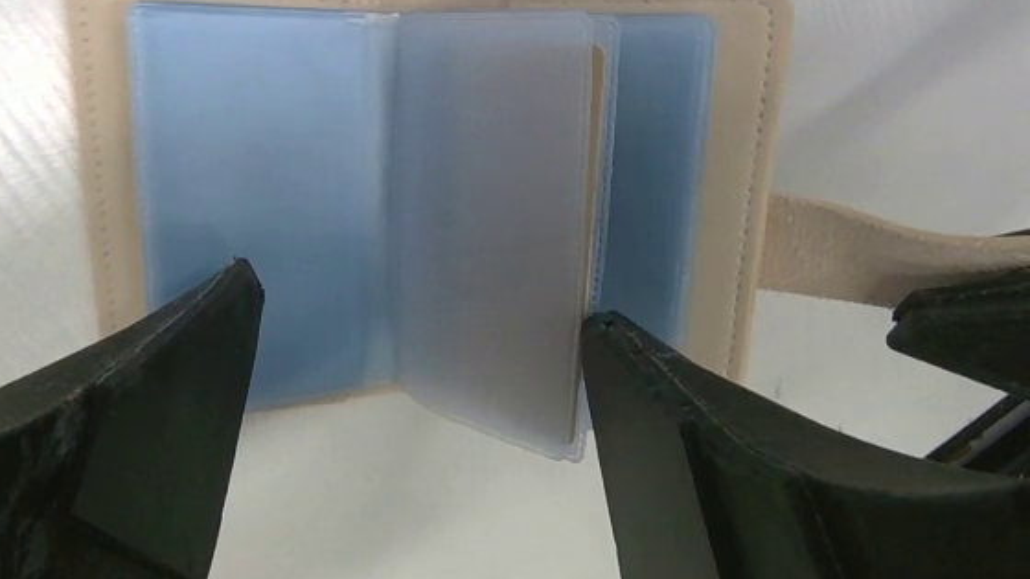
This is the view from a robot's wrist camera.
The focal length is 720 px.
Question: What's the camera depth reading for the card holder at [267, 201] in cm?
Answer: Looks like 16.1 centimeters.

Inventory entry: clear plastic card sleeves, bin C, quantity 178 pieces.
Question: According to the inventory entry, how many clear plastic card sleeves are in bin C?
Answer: The entry lists 178 pieces in bin C.

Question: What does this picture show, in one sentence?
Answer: Dark gripper fingers are positioned over an open beige holder with blue and translucent plastic sleeves, lying on a white surface.

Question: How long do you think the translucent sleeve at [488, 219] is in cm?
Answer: About 9.1 centimeters, I think.

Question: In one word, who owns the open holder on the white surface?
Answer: Unknown

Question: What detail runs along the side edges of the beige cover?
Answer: A line of stitching runs along its side edges.

